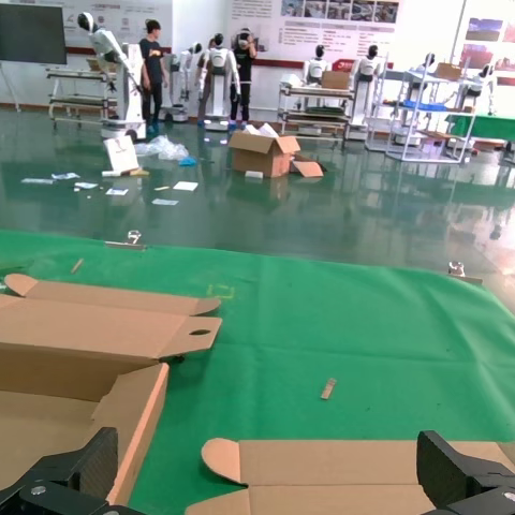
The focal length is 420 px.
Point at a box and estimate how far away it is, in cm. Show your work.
Pixel: (263, 155)
Opposite edges: (233, 152), (290, 157)
Apparent span = sqrt((290 - 233)^2 + (157 - 152)^2) = 57 px
Actual span: about 55.3 cm
Distance = focal length * actual span / apparent span = 420 * 55.3 / 57 = 407.5 cm
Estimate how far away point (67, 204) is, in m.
3.116
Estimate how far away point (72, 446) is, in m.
0.359
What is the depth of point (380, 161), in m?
4.902
